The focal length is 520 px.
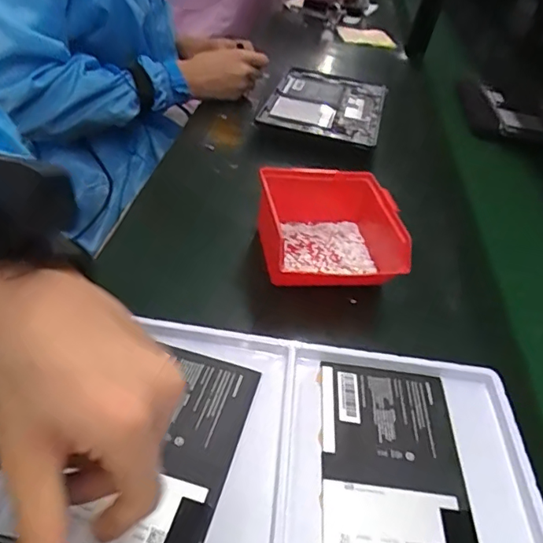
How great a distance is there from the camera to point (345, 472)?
0.326 m

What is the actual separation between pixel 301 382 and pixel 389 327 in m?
0.126

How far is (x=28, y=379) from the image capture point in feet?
0.720

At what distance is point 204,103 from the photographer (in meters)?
0.776

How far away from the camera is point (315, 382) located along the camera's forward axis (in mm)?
386

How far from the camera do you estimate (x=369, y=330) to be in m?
0.483

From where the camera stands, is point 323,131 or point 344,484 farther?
point 323,131

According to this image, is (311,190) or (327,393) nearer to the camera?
(327,393)

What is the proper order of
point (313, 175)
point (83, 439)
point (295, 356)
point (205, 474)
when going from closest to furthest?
point (83, 439)
point (205, 474)
point (295, 356)
point (313, 175)

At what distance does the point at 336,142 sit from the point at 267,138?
9.3cm

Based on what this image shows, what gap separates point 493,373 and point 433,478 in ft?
0.362

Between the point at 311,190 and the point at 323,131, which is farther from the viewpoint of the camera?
the point at 323,131

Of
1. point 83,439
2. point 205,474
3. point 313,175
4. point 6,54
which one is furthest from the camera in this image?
point 6,54

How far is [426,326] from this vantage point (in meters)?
0.495

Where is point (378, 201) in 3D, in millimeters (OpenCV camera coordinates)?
(106, -69, 518)

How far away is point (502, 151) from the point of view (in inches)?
36.68

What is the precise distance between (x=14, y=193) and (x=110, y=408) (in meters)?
0.100

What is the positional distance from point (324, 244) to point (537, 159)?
0.641m

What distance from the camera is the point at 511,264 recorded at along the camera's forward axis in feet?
4.004

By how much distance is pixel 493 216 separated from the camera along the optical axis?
1.128m

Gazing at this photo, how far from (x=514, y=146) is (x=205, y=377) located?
2.610 feet

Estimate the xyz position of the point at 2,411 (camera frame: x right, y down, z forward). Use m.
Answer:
(-0.114, 0.059, 0.220)

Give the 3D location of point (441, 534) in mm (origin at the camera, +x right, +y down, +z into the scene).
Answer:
(99, 154, 304)
